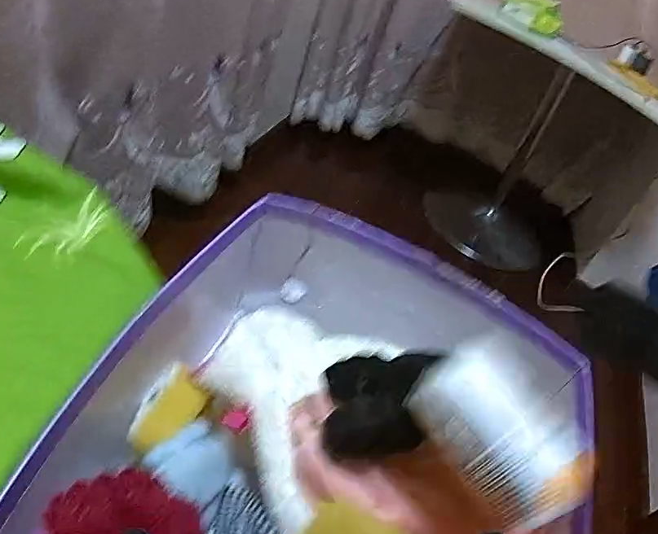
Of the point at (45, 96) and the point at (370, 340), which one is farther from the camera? the point at (45, 96)
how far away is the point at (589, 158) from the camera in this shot 1626 millimeters
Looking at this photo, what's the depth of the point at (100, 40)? 687 millimeters
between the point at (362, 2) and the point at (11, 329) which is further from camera the point at (362, 2)
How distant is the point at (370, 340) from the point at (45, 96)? 658 millimeters
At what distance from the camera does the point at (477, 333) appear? 326 millimeters
